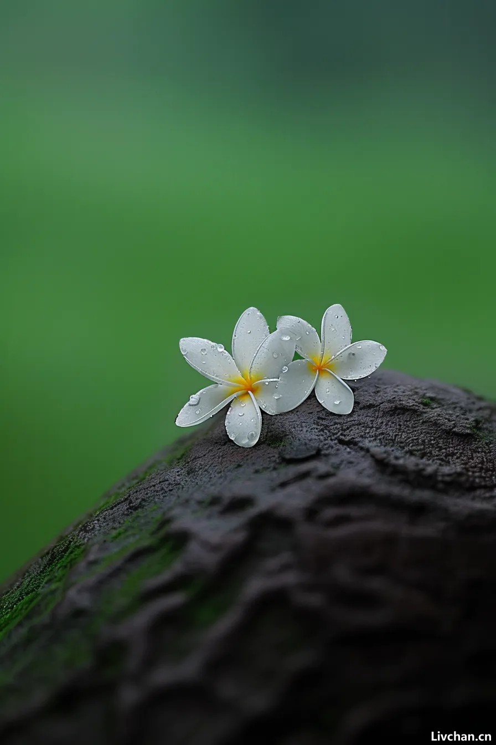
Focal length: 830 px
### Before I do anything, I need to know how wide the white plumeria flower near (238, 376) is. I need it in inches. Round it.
2in

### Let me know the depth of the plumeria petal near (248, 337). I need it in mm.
378mm

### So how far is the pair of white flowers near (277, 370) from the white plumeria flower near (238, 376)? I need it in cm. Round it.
2cm

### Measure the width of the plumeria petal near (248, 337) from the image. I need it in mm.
14mm

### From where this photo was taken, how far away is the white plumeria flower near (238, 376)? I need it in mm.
378mm

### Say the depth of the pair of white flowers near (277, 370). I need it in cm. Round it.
37cm

